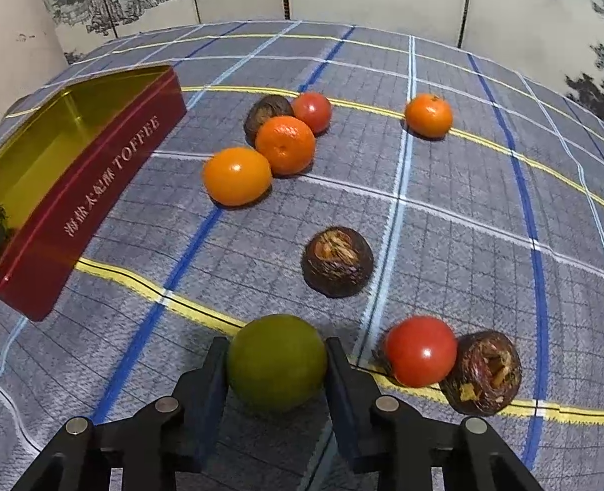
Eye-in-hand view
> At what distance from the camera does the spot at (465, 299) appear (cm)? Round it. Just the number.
15
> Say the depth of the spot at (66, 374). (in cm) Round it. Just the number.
12
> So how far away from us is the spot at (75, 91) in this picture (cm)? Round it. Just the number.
25
